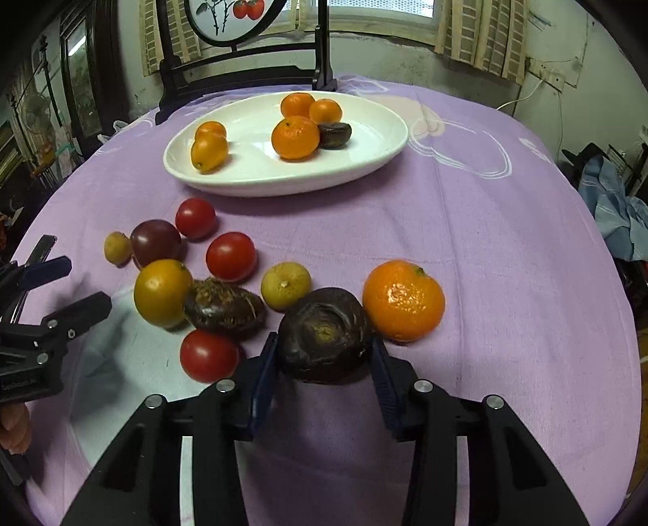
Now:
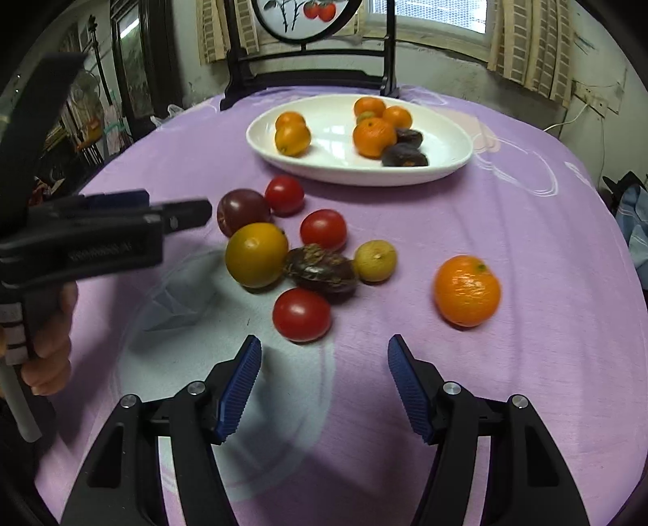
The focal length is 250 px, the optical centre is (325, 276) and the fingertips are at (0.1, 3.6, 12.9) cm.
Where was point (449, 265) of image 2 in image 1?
[377, 275]
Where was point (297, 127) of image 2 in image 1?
[212, 139]
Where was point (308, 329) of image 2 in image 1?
[215, 369]
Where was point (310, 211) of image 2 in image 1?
[219, 234]
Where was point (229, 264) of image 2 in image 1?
[137, 305]
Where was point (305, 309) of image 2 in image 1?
[208, 350]
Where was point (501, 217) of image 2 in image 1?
[444, 208]
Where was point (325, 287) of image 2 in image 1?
[221, 328]
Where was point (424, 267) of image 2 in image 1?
[347, 282]
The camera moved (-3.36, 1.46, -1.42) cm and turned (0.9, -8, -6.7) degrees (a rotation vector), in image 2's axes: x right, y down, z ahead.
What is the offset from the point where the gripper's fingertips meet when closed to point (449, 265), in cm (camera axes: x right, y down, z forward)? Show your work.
Match in image 1: (377, 275)
Lens distortion: too large to triangulate
Depth ≈ 13.0 cm
Right of the camera ≈ 7.1 cm
Down from the camera ≈ -0.6 cm
From the fingertips = (right, down, depth) − fingertips = (7.1, -0.6, 13.0) − (0.1, 3.6, 12.9) = (7.0, -4.2, 0.1) cm
Between the fingers? no
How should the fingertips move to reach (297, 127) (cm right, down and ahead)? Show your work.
Match in image 1: (212, 139)
Lens distortion: too large to triangulate
Depth ≈ 21.5 cm
Right of the camera ≈ -2.8 cm
Down from the camera ≈ -14.8 cm
From the fingertips = (right, down, depth) − fingertips = (-2.8, -14.8, 21.5) − (0.1, 3.6, 12.9) = (-2.9, -18.4, 8.6) cm
Between the fingers? no
